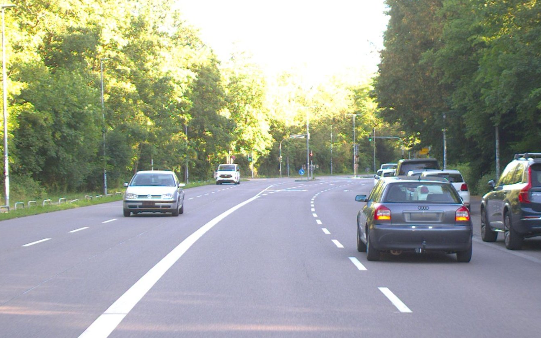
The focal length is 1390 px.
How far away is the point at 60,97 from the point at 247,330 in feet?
202

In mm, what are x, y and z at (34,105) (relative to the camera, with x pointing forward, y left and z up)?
(65419, 11067, 2959)

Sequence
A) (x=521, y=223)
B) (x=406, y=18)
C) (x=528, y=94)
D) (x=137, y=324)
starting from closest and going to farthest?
(x=137, y=324), (x=521, y=223), (x=528, y=94), (x=406, y=18)

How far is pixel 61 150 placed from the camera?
76.6 m

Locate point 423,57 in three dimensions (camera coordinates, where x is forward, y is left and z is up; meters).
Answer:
(67.50, -7.42, 5.34)

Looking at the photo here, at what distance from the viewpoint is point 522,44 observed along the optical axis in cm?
4407

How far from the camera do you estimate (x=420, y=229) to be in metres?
21.5

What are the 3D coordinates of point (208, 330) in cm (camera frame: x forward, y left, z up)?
(1286, 58, -148)

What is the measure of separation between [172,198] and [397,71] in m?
27.5

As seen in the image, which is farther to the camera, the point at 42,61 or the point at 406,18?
the point at 42,61

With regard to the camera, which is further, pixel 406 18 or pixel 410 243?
pixel 406 18

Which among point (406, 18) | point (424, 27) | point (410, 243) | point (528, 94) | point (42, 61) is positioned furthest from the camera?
point (42, 61)

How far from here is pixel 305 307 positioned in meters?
15.1

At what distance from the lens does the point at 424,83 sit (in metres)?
66.6

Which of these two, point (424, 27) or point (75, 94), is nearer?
point (424, 27)

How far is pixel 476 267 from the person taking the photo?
2142 centimetres

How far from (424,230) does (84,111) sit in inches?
2165

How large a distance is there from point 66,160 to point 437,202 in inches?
2274

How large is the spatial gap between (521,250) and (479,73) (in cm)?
3143

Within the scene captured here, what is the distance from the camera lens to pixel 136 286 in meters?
17.4

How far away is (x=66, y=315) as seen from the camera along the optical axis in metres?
14.0

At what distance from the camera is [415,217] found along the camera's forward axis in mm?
21445

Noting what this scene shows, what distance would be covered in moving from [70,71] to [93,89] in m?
1.60
